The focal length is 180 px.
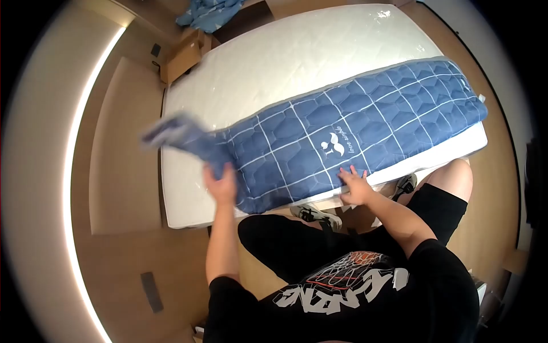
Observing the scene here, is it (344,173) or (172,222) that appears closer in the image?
(344,173)

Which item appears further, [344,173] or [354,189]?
[344,173]

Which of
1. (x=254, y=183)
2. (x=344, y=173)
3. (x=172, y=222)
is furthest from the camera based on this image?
(x=172, y=222)

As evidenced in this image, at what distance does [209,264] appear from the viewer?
386 mm

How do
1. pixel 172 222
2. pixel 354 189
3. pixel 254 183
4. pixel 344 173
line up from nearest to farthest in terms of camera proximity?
1. pixel 354 189
2. pixel 344 173
3. pixel 254 183
4. pixel 172 222

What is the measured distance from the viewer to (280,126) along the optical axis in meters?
0.67

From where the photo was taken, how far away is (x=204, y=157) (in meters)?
0.38

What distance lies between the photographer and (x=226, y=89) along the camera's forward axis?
2.725ft

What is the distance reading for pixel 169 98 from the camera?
100.4 cm

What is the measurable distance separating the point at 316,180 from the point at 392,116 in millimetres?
403

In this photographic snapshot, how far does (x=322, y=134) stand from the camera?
61.7 cm

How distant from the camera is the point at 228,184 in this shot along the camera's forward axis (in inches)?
16.69

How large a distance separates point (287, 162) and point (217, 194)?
0.33 m

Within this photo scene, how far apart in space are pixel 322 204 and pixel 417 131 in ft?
1.90

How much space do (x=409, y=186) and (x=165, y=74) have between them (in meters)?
1.66

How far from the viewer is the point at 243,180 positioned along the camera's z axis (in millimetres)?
716

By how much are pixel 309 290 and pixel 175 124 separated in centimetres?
43.7

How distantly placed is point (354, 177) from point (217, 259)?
475mm

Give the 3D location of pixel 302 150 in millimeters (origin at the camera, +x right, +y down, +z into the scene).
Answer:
(128, -122, 647)

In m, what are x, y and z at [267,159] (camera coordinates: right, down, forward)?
(-0.007, -0.091, 0.689)

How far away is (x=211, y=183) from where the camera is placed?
42.0 centimetres

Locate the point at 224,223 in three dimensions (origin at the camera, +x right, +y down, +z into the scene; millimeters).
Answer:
(-111, 103, 422)
